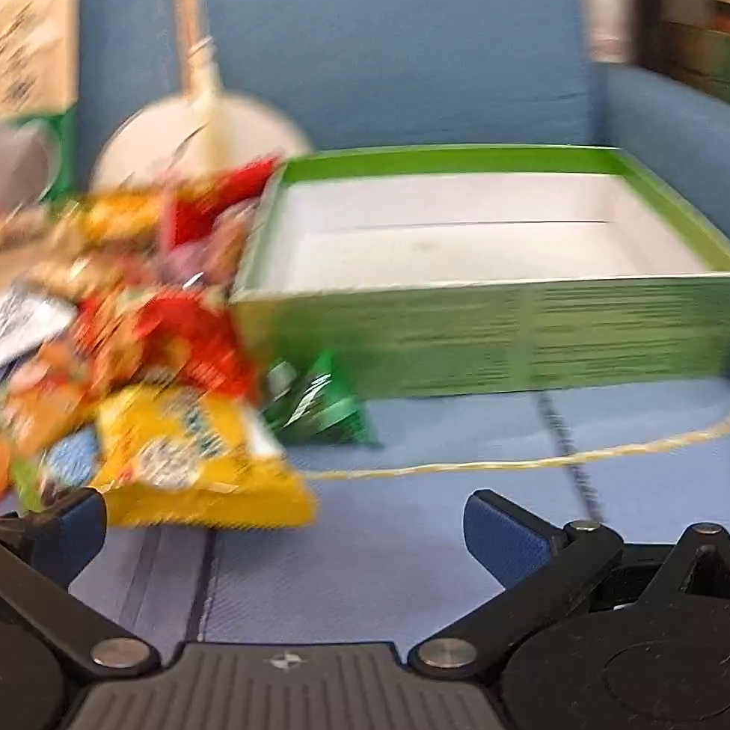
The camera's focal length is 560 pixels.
Suppose the green box at x=608, y=304 moved straight down the image without any sideways drift. Would it end up in the right half of the frame?
yes
Reading the photo left to right like a line of English text, do you come to the green box at x=608, y=304 before or after the photo's centre?
after
